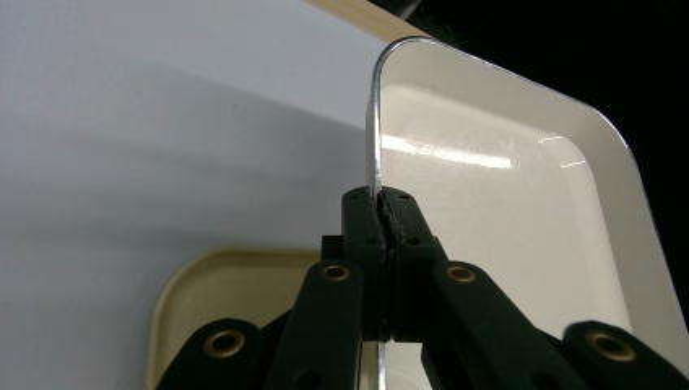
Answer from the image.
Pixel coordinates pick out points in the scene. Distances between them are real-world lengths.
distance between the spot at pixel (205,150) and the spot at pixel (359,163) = 108 mm.
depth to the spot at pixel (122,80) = 181 mm.
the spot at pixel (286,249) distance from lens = 179 mm.
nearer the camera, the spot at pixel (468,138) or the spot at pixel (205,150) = The spot at pixel (468,138).
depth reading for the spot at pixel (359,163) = 256 mm.
